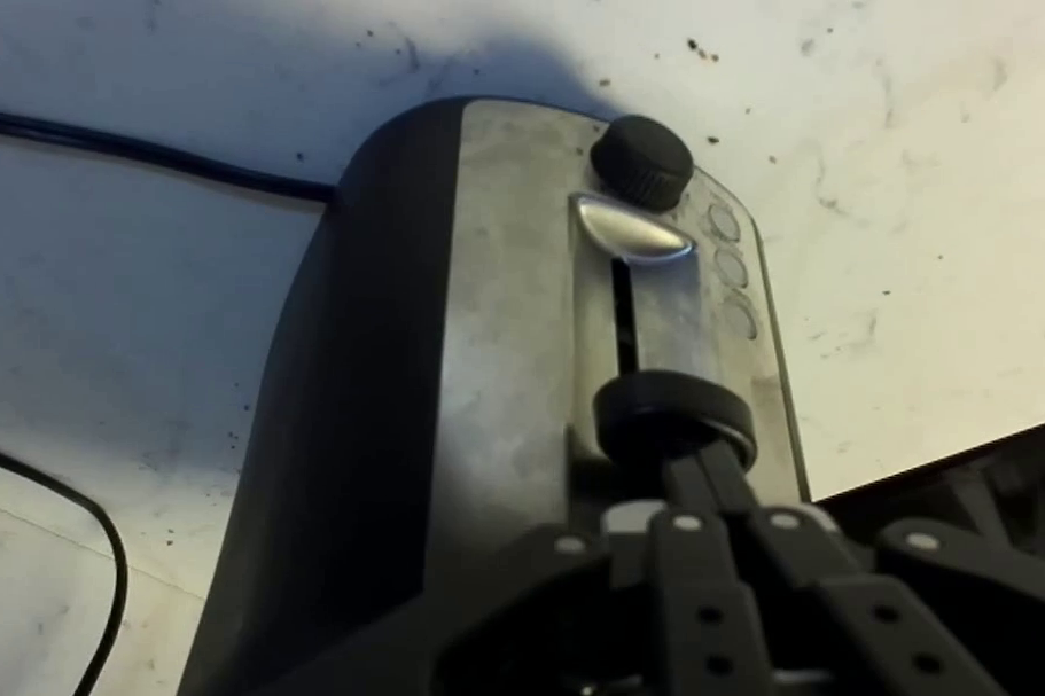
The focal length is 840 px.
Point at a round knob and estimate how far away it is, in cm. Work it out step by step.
Pixel: (640, 153)
Opposite edges: (603, 134), (682, 190)
Span in pixels = √((682 - 603)² + (190 - 134)²) = 97 px
Real span ≈ 2.7 cm
Depth = focal length × real span / span in pixels = 840 × 2.7 / 97 = 23.4 cm
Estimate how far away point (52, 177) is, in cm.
29.0
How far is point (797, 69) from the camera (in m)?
0.26
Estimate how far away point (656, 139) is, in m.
0.23
